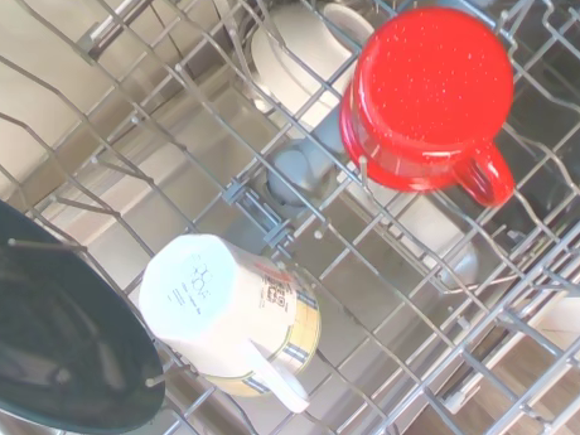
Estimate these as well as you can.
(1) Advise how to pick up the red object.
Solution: Grip it by its handle.
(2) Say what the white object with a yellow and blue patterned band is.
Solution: It is an upside-down mug.
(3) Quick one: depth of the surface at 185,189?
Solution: approx. 812mm
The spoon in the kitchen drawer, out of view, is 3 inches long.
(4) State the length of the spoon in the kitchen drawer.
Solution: 3 inches
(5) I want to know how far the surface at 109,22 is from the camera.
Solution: approx. 554mm
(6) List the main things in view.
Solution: Red mug, white patterned mug, dark dish, another white cup, wire dishwasher rack
